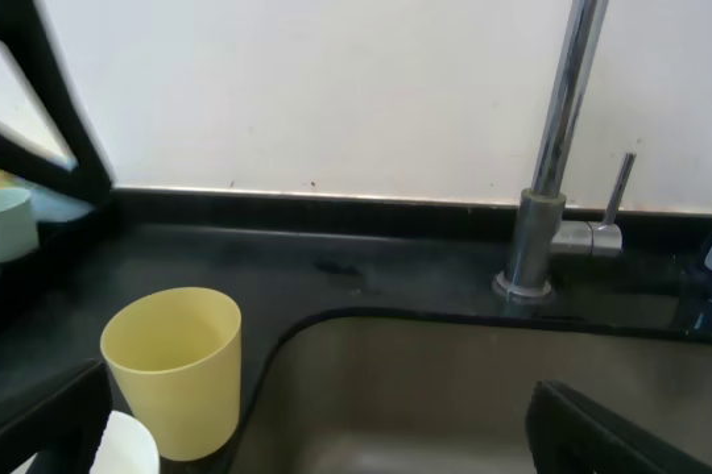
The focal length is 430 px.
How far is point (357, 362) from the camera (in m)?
0.36
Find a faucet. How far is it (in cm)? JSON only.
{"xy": [545, 236], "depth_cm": 38.5}
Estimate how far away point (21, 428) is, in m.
0.07
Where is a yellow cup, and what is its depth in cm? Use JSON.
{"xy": [172, 336], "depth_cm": 27.9}
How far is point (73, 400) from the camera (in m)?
0.08
